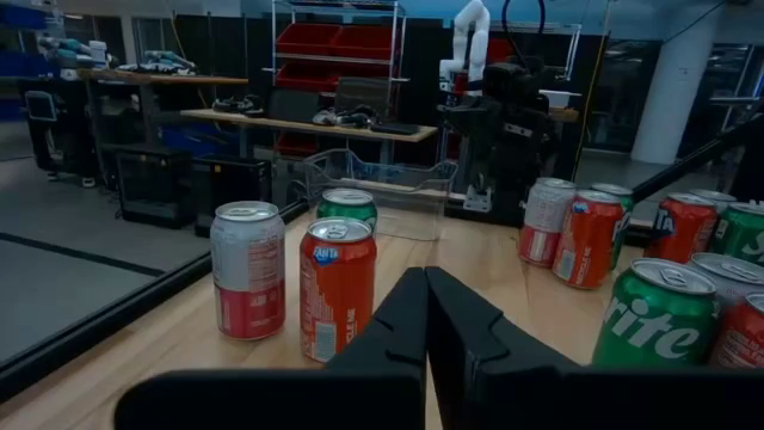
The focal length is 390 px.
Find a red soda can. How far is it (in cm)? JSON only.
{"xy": [590, 232], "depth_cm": 48.4}
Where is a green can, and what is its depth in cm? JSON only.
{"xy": [661, 314], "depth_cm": 26.6}
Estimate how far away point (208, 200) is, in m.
2.642
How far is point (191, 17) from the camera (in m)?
3.821
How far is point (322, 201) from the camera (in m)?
0.402
